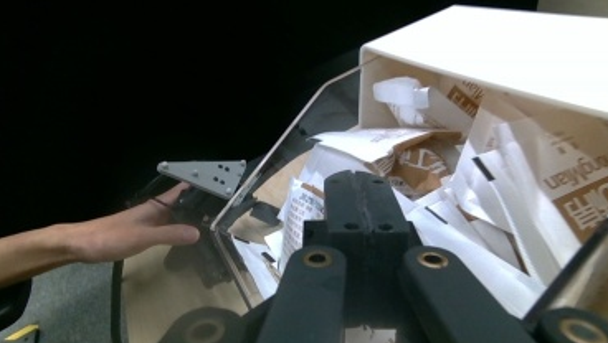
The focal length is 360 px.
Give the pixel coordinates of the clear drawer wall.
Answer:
[278,137]

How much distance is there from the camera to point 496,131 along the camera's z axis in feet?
0.384

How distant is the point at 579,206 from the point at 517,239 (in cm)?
2.4

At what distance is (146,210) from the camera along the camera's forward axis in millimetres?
383

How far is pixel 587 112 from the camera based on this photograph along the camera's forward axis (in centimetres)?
9.7

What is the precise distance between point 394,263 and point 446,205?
0.063m

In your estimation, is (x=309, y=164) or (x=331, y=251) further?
(x=309, y=164)

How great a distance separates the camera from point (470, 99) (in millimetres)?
168

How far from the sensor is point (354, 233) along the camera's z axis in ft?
0.268

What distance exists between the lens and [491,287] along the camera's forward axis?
10.3 cm

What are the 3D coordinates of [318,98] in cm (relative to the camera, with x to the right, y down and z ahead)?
(0.7, -3.7, 18.4)

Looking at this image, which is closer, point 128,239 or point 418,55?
point 418,55

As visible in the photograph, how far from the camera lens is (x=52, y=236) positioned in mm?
363

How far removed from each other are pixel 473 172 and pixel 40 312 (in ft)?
5.894

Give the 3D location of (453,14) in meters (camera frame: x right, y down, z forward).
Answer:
(0.079, -0.083, 0.186)

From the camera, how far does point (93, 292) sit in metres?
1.445

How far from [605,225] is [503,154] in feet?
0.147

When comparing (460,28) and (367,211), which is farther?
(460,28)
